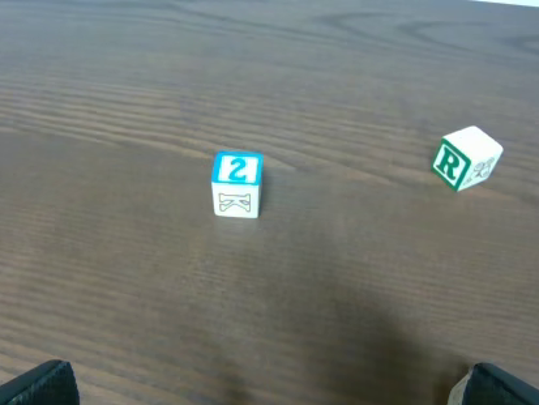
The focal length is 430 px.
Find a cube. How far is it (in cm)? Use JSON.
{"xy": [239, 165], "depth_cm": 26.4}
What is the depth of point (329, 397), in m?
0.208
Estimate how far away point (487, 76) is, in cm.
40.1
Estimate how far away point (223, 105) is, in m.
0.358
